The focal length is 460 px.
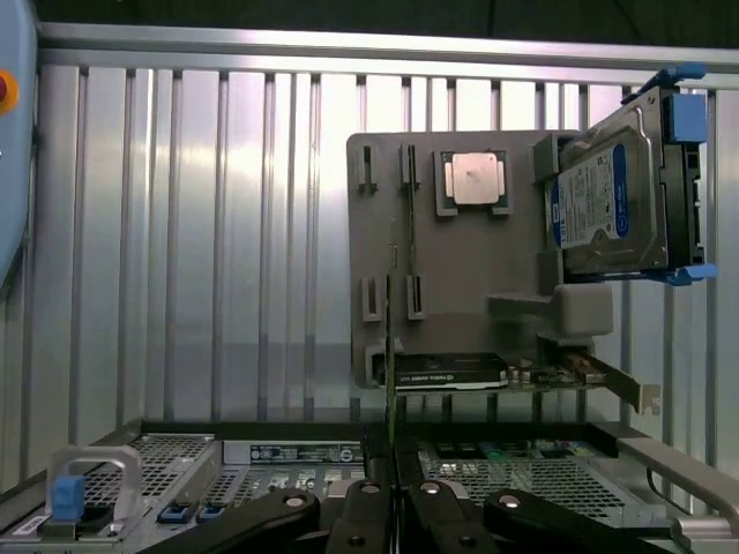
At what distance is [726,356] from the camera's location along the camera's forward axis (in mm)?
407

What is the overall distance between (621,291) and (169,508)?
0.389 meters

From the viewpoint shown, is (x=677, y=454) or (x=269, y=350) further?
(x=269, y=350)

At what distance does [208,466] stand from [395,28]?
1267mm

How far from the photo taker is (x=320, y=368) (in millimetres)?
389

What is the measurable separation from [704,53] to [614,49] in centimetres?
8.4

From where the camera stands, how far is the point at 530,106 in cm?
40.2

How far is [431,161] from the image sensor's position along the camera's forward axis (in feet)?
1.272

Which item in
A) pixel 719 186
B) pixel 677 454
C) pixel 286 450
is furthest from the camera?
pixel 719 186

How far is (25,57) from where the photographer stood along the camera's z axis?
13.74 inches

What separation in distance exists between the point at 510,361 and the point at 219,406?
0.248 meters

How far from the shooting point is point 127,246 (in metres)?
0.386

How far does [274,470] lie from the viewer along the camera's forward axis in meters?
0.355

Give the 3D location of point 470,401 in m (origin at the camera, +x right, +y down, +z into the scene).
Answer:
(0.089, 0.104, 0.396)

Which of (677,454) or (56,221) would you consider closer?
(677,454)

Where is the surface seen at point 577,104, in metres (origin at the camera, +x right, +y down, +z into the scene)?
(0.188, -0.160, 0.404)

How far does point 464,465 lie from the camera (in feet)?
1.075

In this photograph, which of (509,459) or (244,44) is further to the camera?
(244,44)

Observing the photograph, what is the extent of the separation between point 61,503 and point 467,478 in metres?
0.235

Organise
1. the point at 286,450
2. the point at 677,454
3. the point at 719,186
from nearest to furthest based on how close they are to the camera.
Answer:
the point at 677,454 < the point at 286,450 < the point at 719,186

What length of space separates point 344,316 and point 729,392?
1.160ft

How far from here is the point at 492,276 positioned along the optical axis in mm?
389

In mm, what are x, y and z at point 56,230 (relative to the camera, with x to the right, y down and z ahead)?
(-266, -44, 383)
